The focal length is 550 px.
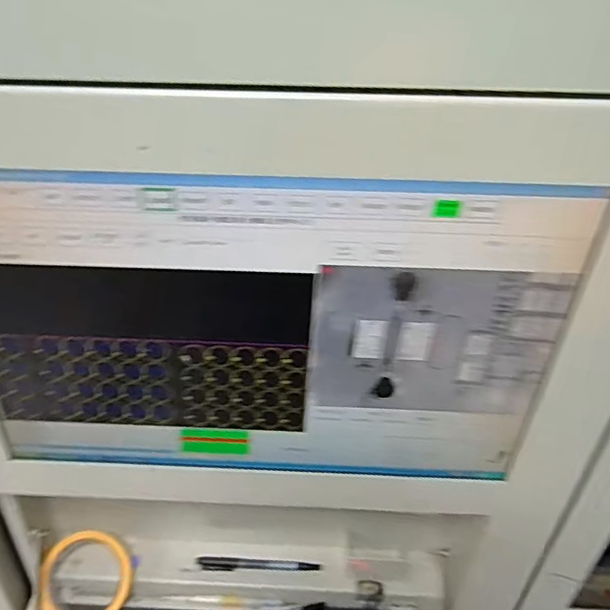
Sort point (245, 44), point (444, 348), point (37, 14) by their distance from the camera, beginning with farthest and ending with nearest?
1. point (245, 44)
2. point (37, 14)
3. point (444, 348)

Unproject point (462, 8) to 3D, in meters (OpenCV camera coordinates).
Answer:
(0.176, -0.338, 0.648)

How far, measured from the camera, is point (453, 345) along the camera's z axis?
15.38 inches

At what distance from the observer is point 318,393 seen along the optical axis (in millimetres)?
411

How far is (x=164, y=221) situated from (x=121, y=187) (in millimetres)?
32

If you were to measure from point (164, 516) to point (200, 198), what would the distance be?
453mm

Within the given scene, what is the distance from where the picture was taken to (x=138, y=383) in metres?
0.40

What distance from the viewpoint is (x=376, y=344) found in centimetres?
38.8

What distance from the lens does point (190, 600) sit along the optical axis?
610 millimetres

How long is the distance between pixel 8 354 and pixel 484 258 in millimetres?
335

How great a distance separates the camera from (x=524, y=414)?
42.8 centimetres

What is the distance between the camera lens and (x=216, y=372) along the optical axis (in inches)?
15.71

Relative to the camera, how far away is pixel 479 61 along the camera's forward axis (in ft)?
2.19

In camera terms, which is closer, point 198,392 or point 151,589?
point 198,392

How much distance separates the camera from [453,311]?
1.227 ft

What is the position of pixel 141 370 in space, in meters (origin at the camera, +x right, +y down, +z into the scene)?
(-0.121, 0.048, 0.396)

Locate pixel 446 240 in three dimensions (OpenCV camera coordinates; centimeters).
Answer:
(8.4, -3.9, 34.4)

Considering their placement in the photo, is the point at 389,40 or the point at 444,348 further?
the point at 389,40

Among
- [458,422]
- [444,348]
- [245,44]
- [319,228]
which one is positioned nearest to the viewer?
[319,228]

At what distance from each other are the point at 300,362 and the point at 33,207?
202 mm

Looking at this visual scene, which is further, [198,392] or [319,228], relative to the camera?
[198,392]

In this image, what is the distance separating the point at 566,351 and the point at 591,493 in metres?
0.16

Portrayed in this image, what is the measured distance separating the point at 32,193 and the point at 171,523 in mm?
457
